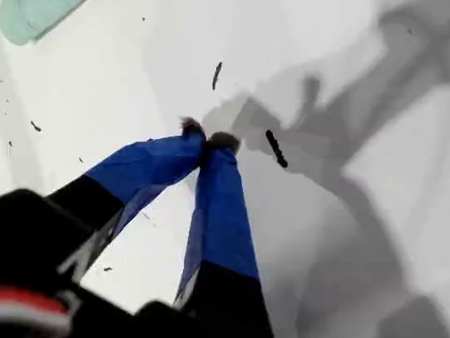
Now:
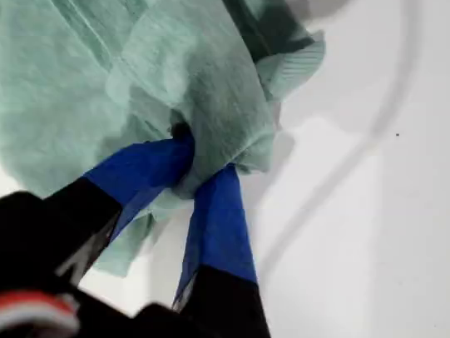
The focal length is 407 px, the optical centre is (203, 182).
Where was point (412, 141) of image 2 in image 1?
out of view
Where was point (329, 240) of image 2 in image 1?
out of view
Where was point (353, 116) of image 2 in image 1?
out of view
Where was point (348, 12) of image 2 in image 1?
out of view
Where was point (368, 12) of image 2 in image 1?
out of view
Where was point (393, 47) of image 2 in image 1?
out of view
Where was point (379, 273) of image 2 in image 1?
out of view
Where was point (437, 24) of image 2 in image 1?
out of view
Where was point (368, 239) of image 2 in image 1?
out of view
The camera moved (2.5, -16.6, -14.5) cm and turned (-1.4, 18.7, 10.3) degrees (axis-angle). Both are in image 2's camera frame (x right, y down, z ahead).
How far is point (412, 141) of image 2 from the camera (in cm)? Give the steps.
In image 1: out of view, so can't triangulate
Depth by eye ≈ 21.9 cm
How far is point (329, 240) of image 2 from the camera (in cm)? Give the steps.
In image 1: out of view, so can't triangulate
Depth by eye ≈ 24.7 cm
